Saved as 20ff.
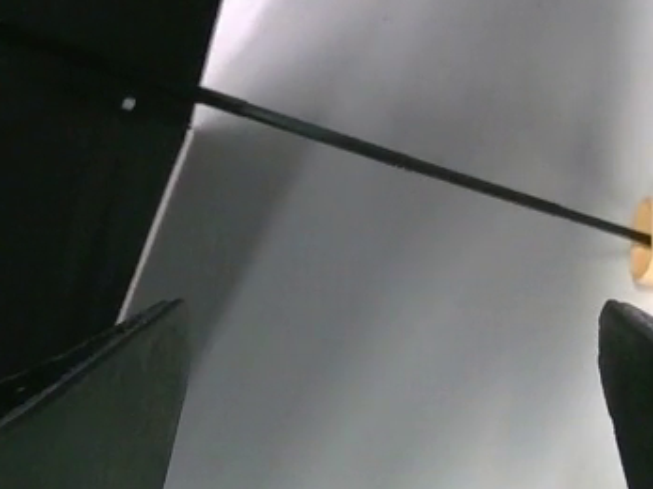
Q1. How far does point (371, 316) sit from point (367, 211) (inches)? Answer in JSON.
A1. {"estimate_in": 3.8}

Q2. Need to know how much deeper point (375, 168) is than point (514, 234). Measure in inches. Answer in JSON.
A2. {"estimate_in": 4.5}

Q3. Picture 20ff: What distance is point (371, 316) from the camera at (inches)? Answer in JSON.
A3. {"estimate_in": 20.4}

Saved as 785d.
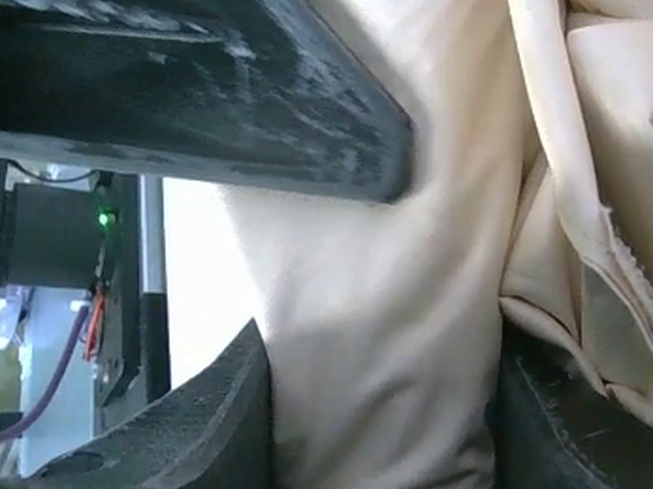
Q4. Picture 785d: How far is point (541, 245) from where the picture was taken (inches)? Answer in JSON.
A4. {"estimate_in": 4.8}

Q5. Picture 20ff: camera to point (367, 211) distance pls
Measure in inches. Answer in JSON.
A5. {"estimate_in": 22.7}

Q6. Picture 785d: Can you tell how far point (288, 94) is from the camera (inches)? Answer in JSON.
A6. {"estimate_in": 4.7}

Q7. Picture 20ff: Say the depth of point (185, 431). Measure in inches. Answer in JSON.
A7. {"estimate_in": 22.3}

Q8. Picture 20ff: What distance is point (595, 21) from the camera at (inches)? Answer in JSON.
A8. {"estimate_in": 21.3}

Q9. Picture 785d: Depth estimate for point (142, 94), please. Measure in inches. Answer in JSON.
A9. {"estimate_in": 5.0}

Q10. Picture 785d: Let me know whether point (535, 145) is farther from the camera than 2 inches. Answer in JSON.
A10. {"estimate": true}

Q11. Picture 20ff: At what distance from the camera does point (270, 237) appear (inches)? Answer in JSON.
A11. {"estimate_in": 24.7}

